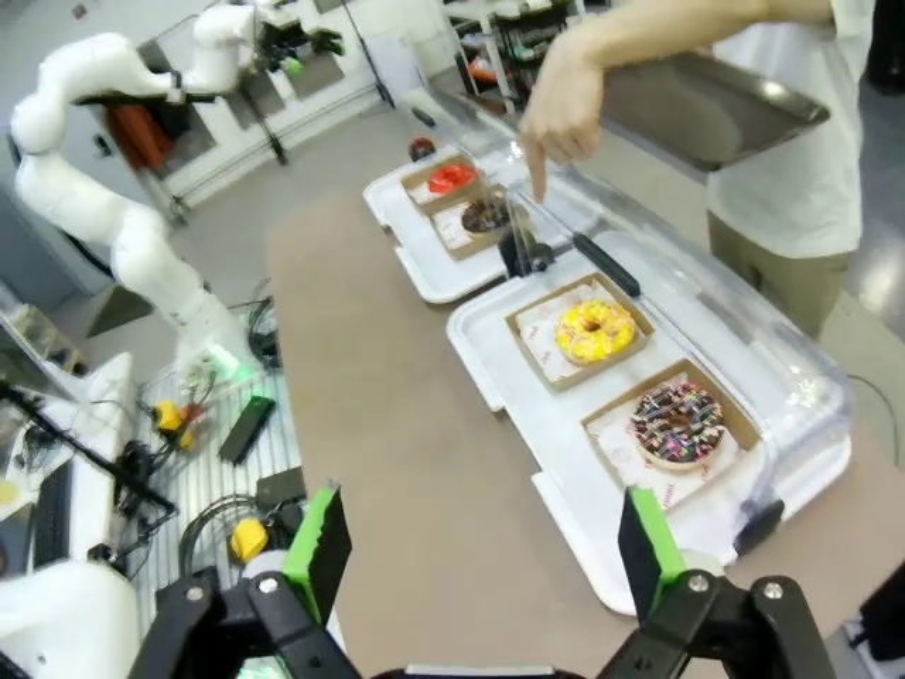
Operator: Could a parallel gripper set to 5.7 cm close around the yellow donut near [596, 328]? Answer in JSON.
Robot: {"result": false}
